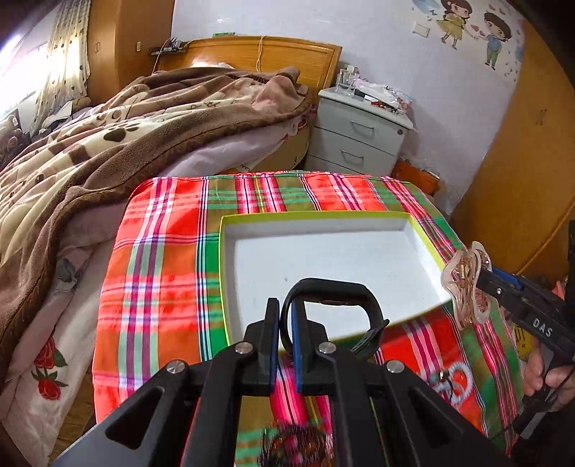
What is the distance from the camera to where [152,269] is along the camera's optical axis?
0.700ft

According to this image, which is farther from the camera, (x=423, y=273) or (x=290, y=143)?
(x=290, y=143)

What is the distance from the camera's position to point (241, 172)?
0.589 metres

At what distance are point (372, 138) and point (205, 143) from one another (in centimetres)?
66.8

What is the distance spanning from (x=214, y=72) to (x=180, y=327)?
1.334m

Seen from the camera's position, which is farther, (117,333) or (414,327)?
(414,327)

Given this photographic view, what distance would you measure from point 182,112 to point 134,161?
1.453 ft

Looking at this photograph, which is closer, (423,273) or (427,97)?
(423,273)

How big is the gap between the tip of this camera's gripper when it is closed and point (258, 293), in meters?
0.094

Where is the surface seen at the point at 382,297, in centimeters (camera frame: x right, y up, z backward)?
(11.5, -5.9, -23.7)

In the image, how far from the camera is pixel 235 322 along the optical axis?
19.4 cm

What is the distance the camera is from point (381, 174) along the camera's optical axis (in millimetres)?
872

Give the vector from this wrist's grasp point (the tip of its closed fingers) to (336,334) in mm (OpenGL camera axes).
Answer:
(51, -51, -71)

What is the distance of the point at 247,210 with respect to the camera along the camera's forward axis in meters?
0.297

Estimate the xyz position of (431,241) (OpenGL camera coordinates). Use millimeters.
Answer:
(256, 10, -322)

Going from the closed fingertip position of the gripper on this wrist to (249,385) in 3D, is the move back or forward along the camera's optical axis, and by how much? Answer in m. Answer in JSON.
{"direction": "back", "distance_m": 0.069}

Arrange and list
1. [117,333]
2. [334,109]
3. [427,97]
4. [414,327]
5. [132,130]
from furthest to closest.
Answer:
1. [427,97]
2. [334,109]
3. [132,130]
4. [414,327]
5. [117,333]

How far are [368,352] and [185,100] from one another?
41.01 inches

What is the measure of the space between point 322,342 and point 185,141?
0.508 m

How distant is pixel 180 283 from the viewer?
0.212m

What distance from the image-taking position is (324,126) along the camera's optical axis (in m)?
0.824

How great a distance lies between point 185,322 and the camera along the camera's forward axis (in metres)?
0.187

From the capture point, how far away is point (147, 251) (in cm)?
22.4

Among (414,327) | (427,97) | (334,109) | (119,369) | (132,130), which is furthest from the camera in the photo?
(427,97)

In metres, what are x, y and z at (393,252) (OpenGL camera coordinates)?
(0.155, -0.008, -0.288)

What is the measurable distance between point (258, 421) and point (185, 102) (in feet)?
3.433

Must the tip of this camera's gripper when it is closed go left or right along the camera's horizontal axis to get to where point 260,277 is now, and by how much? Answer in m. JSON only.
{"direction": "left", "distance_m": 0.025}
